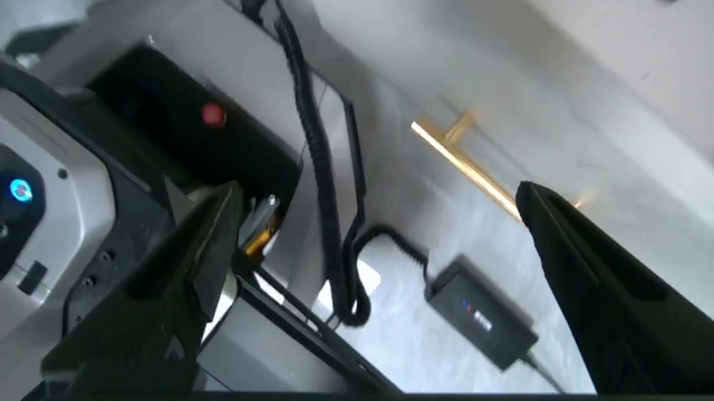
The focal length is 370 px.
**Question:** please estimate depth for the surface at (520, 306)
[m] Reply in plain English.
**Answer:** About 0.727 meters.

**Question:** Give me the direct distance from the surface at (347, 218) to the surface at (520, 233). [m] Reply in plain English.
**Answer:** Close to 0.383 meters.

**Question:** Can you tell how far the surface at (481, 296) is from the camera? [m] Reply in plain English.
**Answer:** Somewhere near 0.721 meters.

**Question:** farther from camera: the surface at (520, 233) than the surface at (350, 217)?
**Answer:** yes

**Question:** How far off is the surface at (498, 311) from whoever took this picture? [m] Reply in plain English.
**Answer:** The camera is 0.719 meters from the surface at (498, 311).

